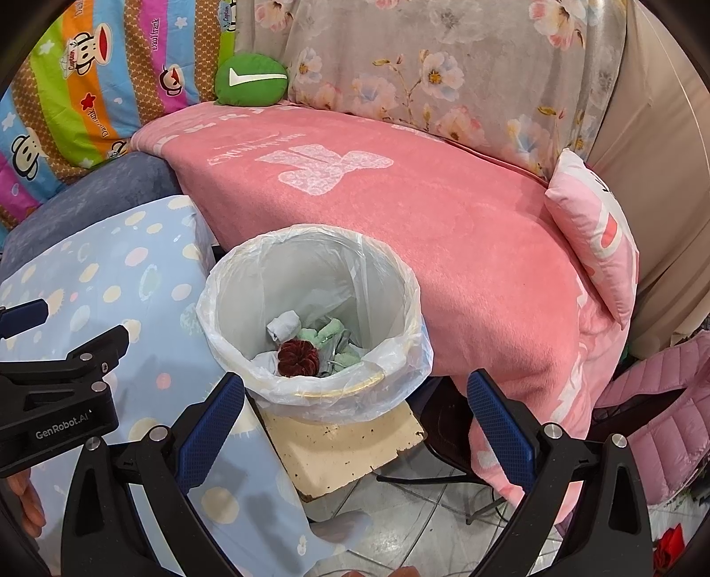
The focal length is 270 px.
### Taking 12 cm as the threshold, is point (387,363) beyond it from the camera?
yes

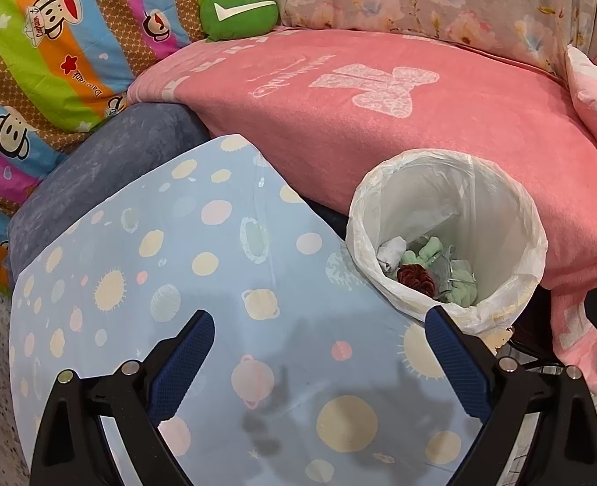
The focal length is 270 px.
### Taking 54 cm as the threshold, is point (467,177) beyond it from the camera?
no

